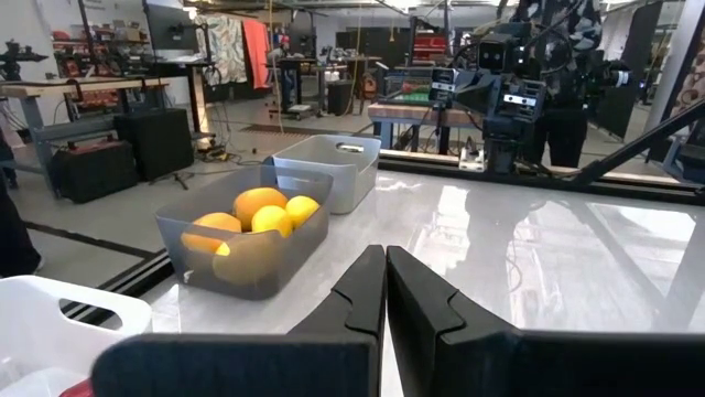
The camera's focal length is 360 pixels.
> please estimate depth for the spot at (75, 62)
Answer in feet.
about 10.7 ft
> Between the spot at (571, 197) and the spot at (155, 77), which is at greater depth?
the spot at (155, 77)
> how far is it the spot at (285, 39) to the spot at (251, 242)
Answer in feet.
about 15.8 ft
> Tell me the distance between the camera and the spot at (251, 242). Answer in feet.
about 1.1 ft
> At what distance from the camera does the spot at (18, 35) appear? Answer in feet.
about 10.3 ft
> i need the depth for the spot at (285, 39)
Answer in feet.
about 15.1 ft
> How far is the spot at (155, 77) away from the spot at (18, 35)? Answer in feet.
about 3.8 ft
